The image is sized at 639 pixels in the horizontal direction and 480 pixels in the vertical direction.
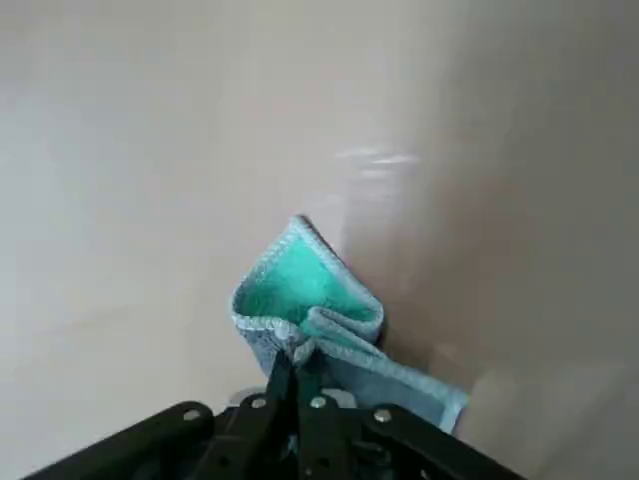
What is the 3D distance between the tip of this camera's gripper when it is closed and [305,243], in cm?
5.2

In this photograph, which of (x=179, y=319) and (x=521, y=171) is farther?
(x=179, y=319)

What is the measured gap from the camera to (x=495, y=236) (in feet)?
0.446

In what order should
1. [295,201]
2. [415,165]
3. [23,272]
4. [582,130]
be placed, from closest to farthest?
1. [582,130]
2. [415,165]
3. [295,201]
4. [23,272]

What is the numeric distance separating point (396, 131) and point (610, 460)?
0.470 ft

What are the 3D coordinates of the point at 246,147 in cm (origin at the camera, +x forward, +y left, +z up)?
(16.6, 3.2, 4.2)

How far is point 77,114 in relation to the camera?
0.201 meters

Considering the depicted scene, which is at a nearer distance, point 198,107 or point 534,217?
point 534,217

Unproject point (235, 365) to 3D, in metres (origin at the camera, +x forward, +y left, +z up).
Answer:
(0.204, 0.046, -0.063)

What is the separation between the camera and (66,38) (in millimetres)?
190

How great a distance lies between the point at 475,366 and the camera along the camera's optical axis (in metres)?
0.152

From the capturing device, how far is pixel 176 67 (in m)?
0.169

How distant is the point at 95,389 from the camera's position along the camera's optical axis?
0.869ft

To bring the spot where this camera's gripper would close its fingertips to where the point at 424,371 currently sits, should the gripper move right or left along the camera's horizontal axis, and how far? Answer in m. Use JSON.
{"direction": "right", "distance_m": 0.051}

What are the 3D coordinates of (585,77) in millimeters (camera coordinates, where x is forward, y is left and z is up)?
(114, -79, 50)

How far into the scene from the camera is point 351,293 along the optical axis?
15.8 cm

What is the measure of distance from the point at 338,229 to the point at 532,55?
0.288 feet

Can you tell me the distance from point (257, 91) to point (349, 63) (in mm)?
41

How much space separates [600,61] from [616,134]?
0.071 ft

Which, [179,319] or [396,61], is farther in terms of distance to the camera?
[179,319]

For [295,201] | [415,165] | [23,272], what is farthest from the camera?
[23,272]

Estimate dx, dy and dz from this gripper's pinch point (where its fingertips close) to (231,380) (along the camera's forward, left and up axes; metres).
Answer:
(0.053, 0.040, -0.022)

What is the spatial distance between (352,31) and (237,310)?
0.374 feet

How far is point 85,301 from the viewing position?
242mm

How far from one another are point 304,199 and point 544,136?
0.292 ft

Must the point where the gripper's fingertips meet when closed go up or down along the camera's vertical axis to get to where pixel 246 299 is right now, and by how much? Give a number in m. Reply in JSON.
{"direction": "up", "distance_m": 0.028}

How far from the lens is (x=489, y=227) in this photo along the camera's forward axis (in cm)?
13.6
